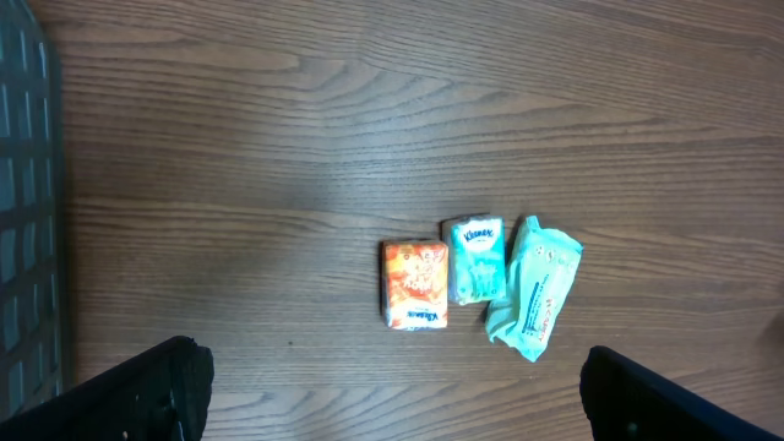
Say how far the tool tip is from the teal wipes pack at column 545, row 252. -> 12 inches
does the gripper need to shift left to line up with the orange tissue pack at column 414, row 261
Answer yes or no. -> No
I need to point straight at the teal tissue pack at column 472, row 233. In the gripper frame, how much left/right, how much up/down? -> Right: 3 inches / down: 3 inches
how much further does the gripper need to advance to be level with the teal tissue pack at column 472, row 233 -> 9 inches
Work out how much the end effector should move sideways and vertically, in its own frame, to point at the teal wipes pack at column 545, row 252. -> Right: 6 inches / down: 5 inches
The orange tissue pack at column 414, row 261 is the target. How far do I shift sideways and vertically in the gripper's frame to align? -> Right: 1 inch, down: 4 inches
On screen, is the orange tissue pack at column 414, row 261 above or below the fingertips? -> Above
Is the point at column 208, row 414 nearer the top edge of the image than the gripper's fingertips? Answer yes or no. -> No
